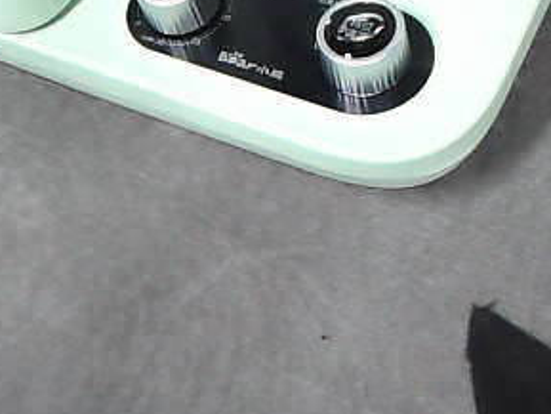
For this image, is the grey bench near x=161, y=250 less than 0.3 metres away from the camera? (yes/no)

No.

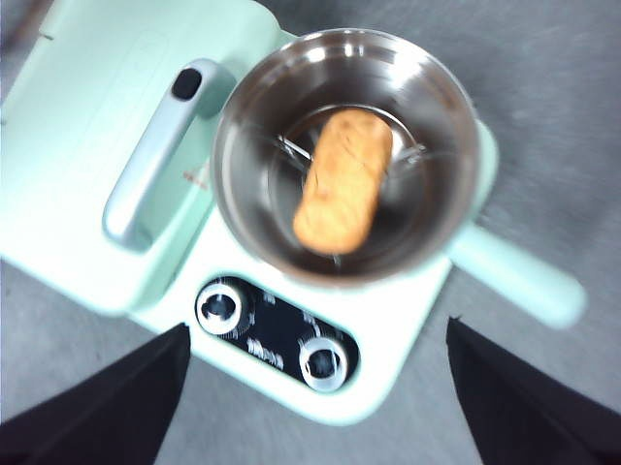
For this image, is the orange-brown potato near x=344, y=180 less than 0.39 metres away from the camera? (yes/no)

Yes.

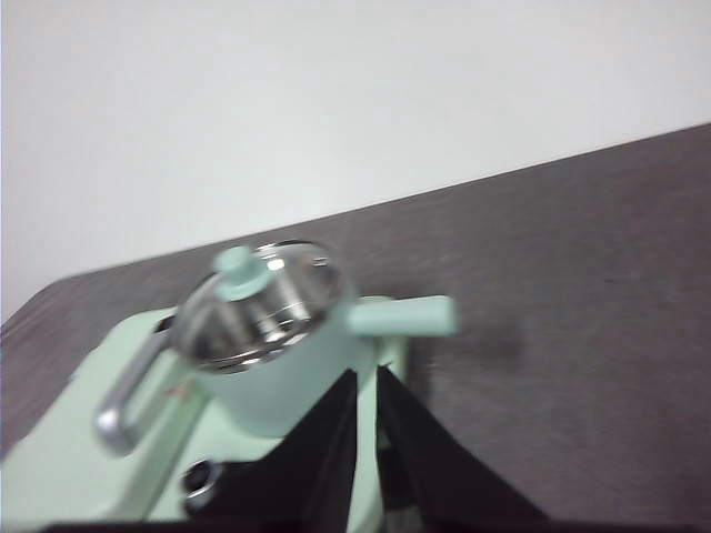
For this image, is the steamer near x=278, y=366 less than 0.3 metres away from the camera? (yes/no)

No.

